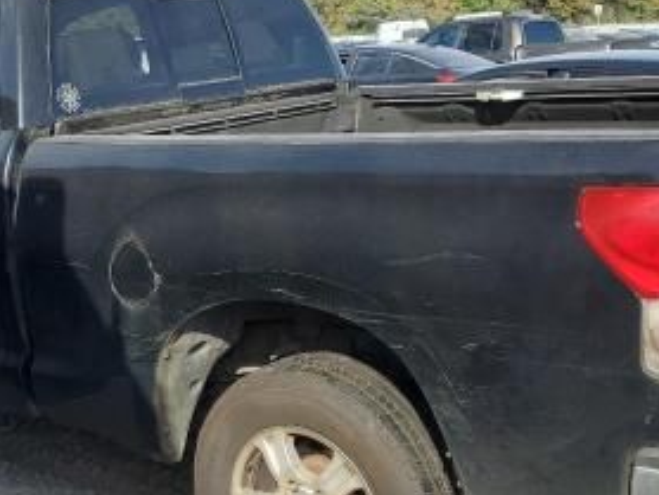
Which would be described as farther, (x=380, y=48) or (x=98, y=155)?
(x=380, y=48)

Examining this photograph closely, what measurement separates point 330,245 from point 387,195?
0.21m

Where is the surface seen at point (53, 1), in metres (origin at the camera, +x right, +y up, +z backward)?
(-0.95, 0.85, -4.33)

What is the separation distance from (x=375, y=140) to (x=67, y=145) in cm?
114

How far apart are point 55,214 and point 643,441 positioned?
192cm

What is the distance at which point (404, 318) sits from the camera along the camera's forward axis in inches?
128

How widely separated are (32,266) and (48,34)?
2.74 ft

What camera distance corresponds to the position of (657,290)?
290cm

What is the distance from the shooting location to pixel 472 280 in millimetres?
3111

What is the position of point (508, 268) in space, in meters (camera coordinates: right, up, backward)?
(0.43, -0.05, -3.06)

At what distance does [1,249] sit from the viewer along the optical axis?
13.5 feet

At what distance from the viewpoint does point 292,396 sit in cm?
355

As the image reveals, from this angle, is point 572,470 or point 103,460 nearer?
point 572,470

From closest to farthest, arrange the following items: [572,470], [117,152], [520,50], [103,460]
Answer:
[572,470], [117,152], [103,460], [520,50]

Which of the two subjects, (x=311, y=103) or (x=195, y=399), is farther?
(x=311, y=103)

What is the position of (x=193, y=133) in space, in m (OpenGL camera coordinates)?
(-0.47, 0.39, -4.32)

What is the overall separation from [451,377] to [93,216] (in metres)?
1.26

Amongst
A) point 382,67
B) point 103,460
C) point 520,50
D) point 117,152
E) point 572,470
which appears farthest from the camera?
point 520,50

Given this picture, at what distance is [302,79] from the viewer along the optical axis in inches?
212

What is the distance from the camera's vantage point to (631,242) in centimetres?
290

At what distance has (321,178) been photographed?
3.35 m

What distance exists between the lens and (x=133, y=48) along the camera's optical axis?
4625mm

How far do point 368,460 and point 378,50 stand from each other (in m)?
13.2
